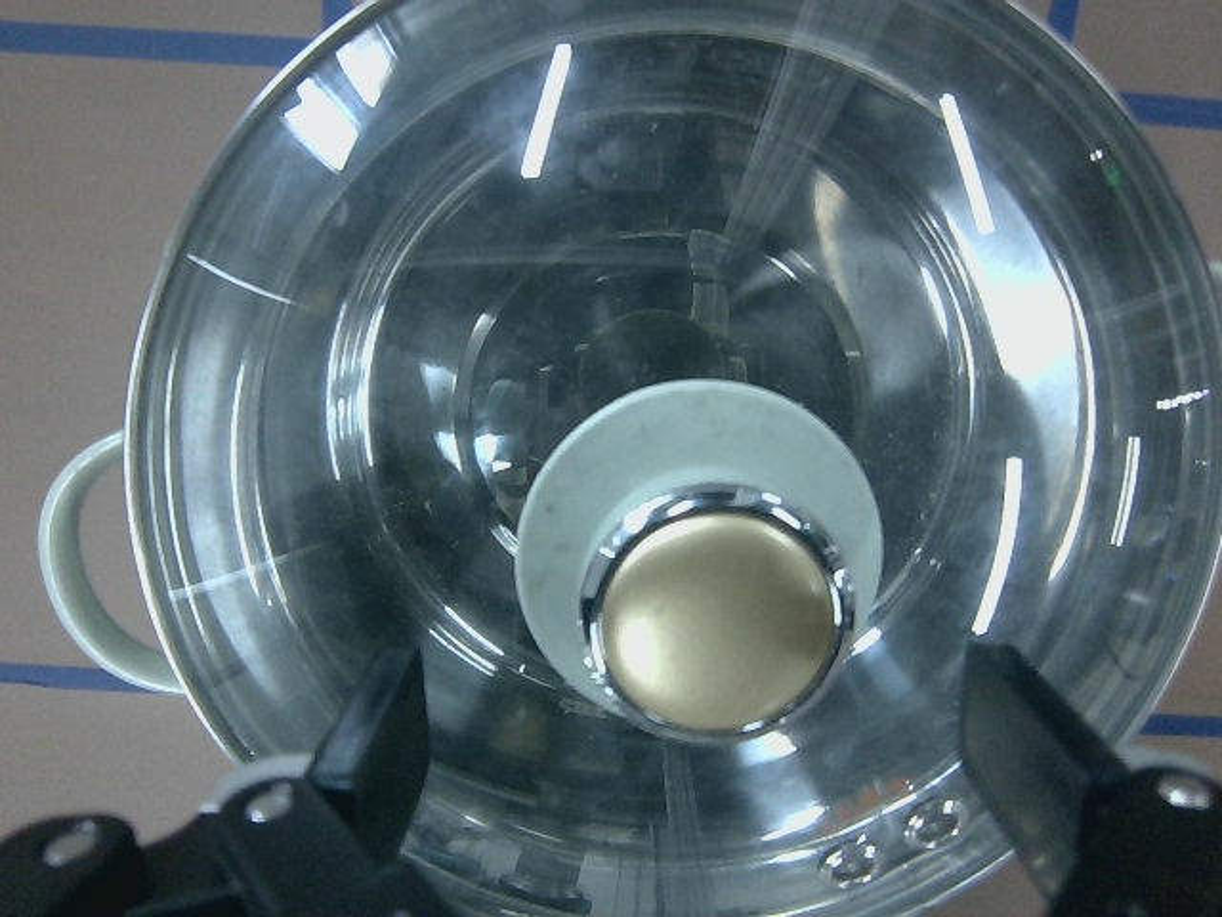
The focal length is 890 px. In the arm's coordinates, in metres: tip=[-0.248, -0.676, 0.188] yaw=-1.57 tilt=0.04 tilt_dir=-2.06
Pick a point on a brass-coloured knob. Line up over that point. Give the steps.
Brass-coloured knob: pixel (716, 621)
Spot straight below the gripper: (691, 672)
Gap right in the picture ≈ 0.003 m
Gap up in the picture ≈ 0.016 m
Picture right, in the arm's axes = (cos(yaw), sin(yaw)) = (cos(-1.57), sin(-1.57)) = (0.001, -1.000)
Picture up, in the arm's axes = (-sin(yaw), cos(yaw)) = (1.000, 0.001)
Move = gap right · picture right + gap up · picture up = 0.003 · (0.001, -1.000) + 0.016 · (1.000, 0.001) = (0.016, -0.003) m
Goal = tip + move = (-0.248, -0.676) + (0.016, -0.003) = (-0.232, -0.679) m
Distance to move = √(0.016² + (-0.003)²) = 0.016 m
Lined up to begin with (within 0.02 m)? 0.016 < 0.02, so yes
